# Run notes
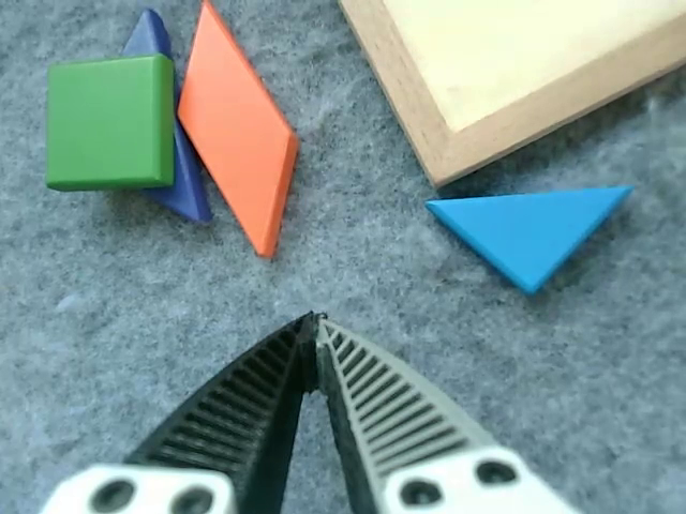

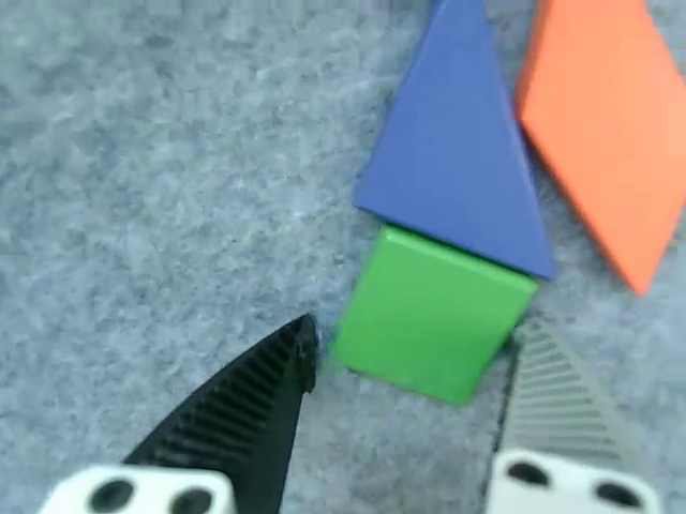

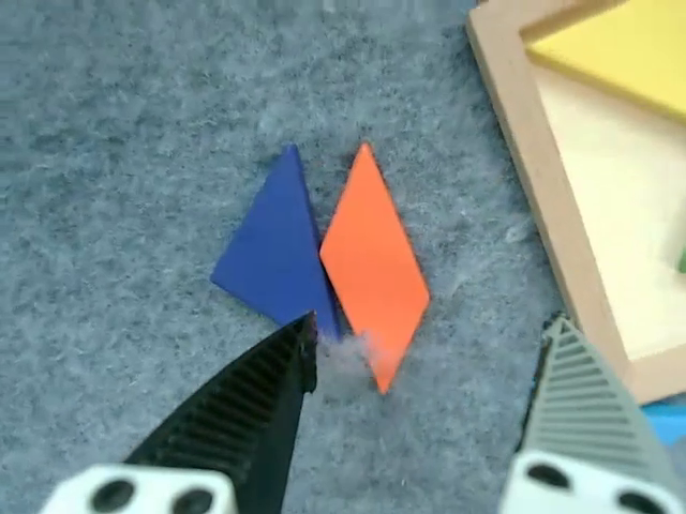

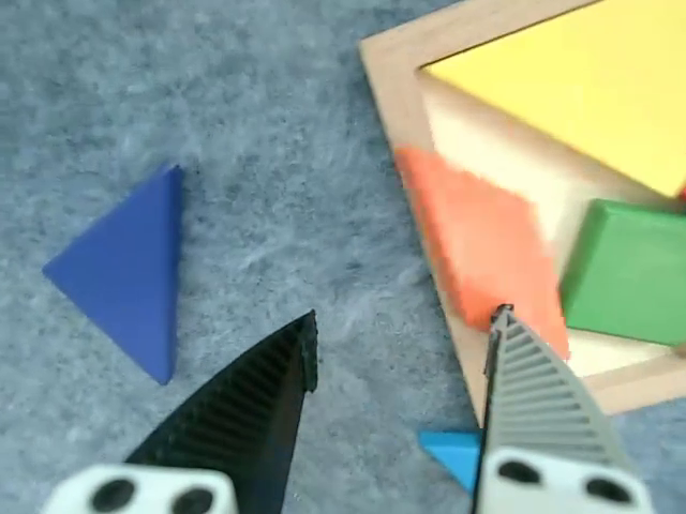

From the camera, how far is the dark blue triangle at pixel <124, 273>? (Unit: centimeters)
12.6 cm.
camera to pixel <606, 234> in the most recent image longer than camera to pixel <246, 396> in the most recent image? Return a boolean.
True
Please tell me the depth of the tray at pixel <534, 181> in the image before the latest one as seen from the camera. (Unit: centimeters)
Maybe 12.9 cm.
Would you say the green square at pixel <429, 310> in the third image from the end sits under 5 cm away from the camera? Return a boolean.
False
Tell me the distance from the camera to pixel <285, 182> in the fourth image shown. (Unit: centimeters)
12.5 cm.
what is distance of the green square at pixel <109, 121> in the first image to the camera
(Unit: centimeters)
It's about 12.8 cm away.
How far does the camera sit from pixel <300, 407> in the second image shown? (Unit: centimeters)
Depth: 12.2 cm.
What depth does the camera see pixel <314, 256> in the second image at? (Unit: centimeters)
About 10.6 cm from the camera.
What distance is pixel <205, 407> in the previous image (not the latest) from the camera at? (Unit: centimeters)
9.2 cm.
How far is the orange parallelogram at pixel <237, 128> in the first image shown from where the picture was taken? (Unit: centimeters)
I'd estimate 12.9 cm.
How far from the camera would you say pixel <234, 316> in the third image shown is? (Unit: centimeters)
Pixel <234, 316> in the third image shown sits about 15.2 cm away.
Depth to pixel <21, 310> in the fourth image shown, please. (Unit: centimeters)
Looks like 14.0 cm.
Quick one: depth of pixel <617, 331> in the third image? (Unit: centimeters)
I'd estimate 13.8 cm.
